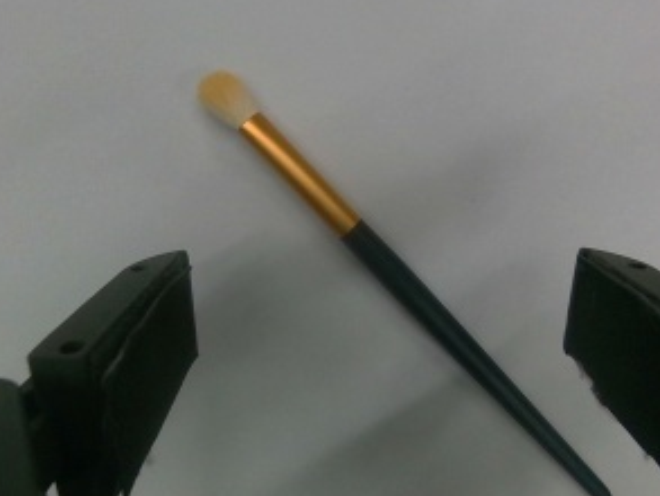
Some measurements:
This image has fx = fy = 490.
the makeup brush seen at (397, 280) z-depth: 12.4 cm
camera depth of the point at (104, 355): 6.3 cm
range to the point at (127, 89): 11.7 cm
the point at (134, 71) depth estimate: 11.6 cm
